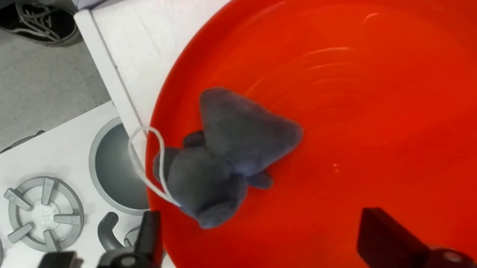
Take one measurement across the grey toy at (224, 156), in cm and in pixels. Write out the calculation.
True span ≈ 5.9 cm
Opposite edges: (187, 214), (259, 105)
Span in the image = √((259 − 187)² + (214 − 105)²) = 131 px
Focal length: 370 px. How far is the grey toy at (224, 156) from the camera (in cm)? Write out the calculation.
Distance from the camera = focal length × true span ÷ span in the image = 370 × 5.9 ÷ 131 = 16.7 cm
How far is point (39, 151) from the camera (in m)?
0.615
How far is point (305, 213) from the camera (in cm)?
19.5
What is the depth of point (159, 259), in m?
0.134
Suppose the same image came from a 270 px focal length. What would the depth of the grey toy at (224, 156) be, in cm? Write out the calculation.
Distance from the camera = focal length × true span ÷ span in the image = 270 × 5.9 ÷ 131 = 12.2 cm
